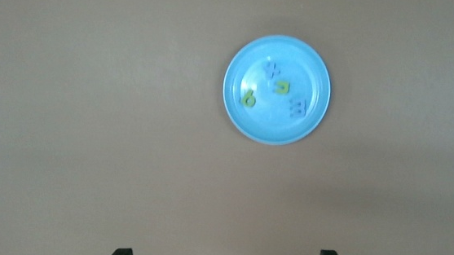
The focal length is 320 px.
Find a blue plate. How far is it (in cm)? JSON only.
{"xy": [264, 117], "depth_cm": 61.8}
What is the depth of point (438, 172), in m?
0.62
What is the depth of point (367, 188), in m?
0.63
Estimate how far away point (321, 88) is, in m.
0.59
